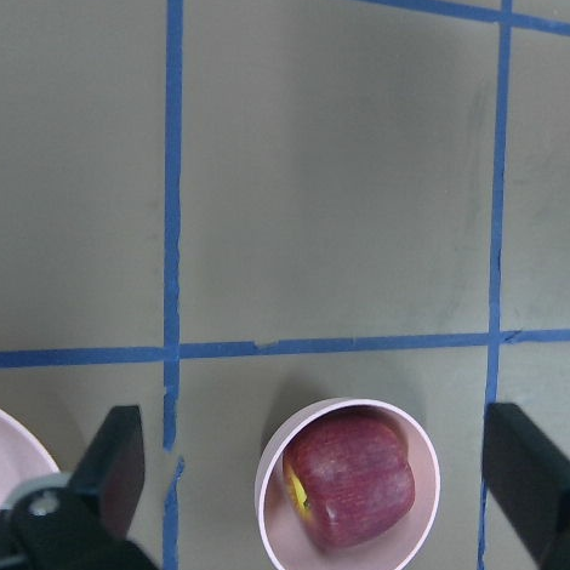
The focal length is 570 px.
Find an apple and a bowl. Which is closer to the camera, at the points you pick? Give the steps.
Apple: at (348, 476), depth ≈ 33.0 cm
Bowl: at (380, 557), depth ≈ 36.7 cm
Comparison: 33.0 < 36.7
Closer to the camera: apple
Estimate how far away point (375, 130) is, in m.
0.39
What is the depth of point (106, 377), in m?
0.34
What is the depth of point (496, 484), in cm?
13.7
